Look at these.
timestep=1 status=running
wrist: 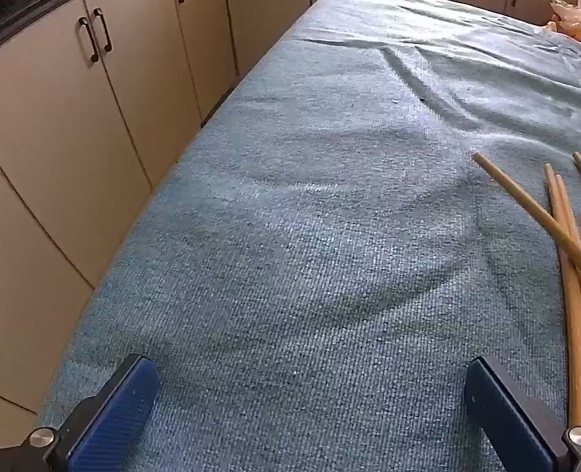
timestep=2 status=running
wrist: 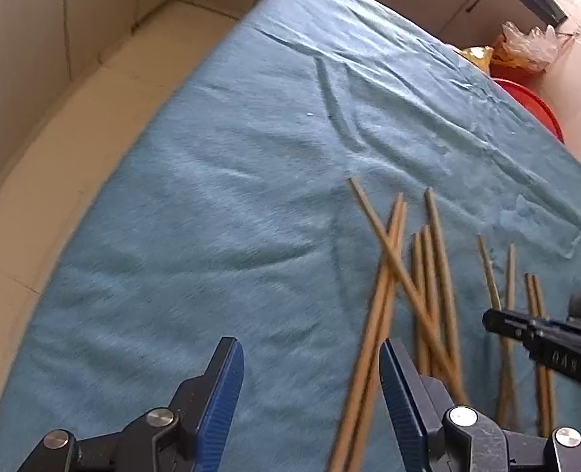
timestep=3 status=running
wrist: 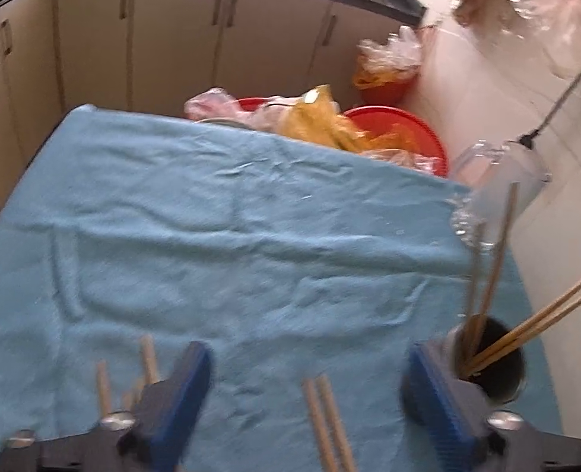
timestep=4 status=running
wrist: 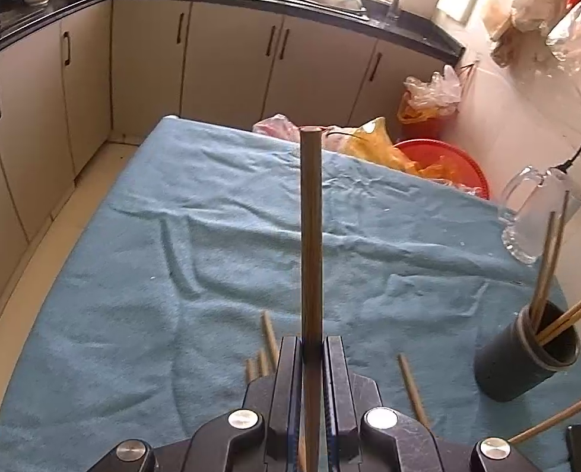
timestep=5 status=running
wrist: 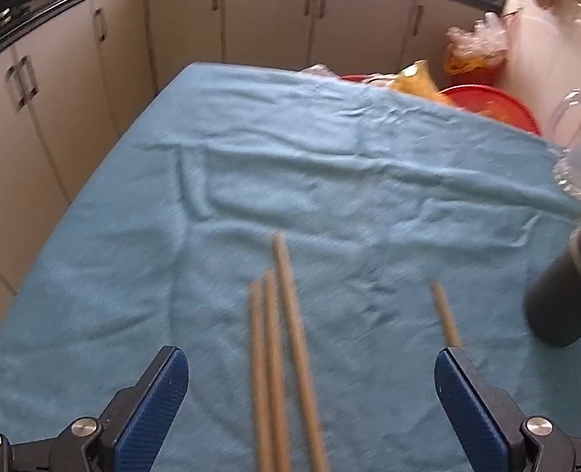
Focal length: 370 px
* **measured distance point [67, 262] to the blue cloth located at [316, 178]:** 25.9 centimetres
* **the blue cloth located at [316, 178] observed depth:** 37.7 centimetres
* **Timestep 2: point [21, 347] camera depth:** 15.0 centimetres
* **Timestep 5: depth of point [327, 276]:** 30.1 centimetres
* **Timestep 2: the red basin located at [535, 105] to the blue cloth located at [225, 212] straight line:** 99.7 centimetres
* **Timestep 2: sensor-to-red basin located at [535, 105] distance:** 81.2 centimetres
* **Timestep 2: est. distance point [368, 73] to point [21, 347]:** 37.5 centimetres
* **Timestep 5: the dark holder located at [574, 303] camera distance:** 22.8 centimetres
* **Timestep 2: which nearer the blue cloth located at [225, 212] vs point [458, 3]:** The blue cloth located at [225, 212]
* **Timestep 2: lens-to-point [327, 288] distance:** 23.2 centimetres
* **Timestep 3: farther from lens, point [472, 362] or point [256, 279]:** Point [256, 279]
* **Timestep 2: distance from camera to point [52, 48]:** 77.0 centimetres
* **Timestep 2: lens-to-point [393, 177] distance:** 29.5 centimetres
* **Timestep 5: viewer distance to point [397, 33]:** 122.4 centimetres
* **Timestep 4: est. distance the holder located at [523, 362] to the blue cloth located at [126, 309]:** 38.9 centimetres
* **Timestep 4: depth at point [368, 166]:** 58.0 centimetres
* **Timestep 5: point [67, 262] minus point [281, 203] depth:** -6.4 centimetres
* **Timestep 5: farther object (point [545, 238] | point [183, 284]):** Point [545, 238]
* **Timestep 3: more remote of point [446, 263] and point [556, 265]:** Point [556, 265]
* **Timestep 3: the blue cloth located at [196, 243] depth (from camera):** 37.3 centimetres
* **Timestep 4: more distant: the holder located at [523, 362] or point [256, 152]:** Point [256, 152]
